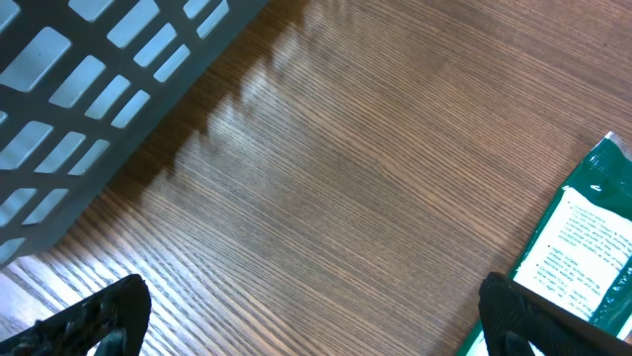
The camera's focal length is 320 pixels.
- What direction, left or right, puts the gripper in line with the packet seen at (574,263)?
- right
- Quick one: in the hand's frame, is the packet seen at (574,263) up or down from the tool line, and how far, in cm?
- down 7cm
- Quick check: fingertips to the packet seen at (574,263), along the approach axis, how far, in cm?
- about 9cm
